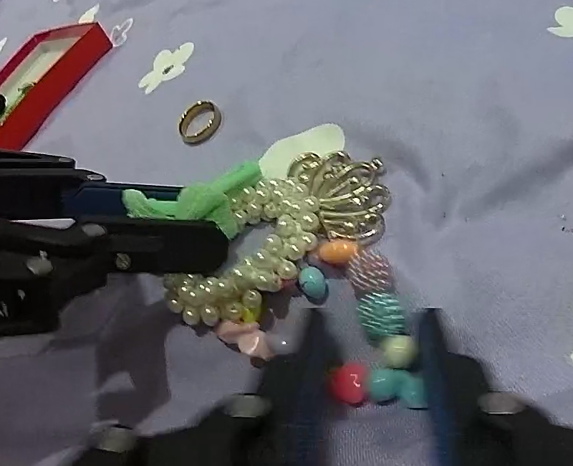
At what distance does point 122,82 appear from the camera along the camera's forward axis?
28.6 centimetres

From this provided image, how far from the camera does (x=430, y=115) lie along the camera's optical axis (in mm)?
158

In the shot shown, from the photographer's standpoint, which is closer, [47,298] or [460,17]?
[47,298]

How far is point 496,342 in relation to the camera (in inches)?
4.29

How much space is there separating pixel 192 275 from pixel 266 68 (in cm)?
12.0

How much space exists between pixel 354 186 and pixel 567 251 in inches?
2.96

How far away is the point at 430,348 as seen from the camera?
10.1 centimetres

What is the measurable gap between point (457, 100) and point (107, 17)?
1.300ft

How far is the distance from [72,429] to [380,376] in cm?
11.7

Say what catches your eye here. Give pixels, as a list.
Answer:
- red-framed tray (34, 75)
- coloured bead bracelet (381, 312)

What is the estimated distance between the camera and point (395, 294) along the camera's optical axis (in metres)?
0.12

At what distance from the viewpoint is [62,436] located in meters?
0.14

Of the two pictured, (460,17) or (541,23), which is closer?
(541,23)

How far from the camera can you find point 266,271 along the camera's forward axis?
137mm

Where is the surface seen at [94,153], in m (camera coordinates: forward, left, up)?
(0.249, 0.119, 0.046)

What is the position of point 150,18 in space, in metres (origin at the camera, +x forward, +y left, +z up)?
(0.327, 0.121, 0.174)

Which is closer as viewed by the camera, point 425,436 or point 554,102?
point 425,436

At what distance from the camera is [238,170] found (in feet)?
0.52
